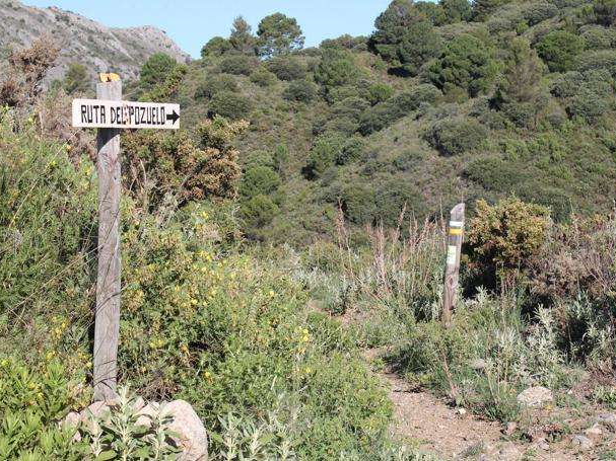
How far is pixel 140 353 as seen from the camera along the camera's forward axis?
464 cm

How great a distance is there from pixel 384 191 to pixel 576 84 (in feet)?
30.1

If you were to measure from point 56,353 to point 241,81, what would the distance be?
133ft

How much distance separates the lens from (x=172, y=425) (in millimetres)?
3701

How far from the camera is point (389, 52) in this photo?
47.8m

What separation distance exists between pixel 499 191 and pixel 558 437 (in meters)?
20.5

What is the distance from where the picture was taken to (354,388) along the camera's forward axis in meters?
4.98

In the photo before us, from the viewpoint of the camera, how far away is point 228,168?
13708 millimetres

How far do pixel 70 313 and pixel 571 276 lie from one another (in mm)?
4692

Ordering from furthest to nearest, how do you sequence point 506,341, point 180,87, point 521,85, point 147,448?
1. point 180,87
2. point 521,85
3. point 506,341
4. point 147,448

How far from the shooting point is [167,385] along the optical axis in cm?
461

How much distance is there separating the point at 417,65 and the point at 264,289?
4149cm

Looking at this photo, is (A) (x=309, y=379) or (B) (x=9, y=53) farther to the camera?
(B) (x=9, y=53)

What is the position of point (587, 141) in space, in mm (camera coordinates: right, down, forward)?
(9613, -3076, 26531)

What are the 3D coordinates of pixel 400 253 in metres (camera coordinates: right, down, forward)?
(1.22, 0.31, 10.18)

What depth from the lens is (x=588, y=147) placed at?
26063 millimetres

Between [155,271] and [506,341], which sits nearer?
[155,271]

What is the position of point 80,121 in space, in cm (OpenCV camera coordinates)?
(-121, -58, 412)

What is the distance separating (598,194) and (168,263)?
817 inches

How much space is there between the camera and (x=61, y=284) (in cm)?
460

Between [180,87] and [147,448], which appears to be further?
[180,87]

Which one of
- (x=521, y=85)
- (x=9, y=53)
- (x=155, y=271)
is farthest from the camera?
(x=521, y=85)

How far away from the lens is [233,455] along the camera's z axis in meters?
3.48
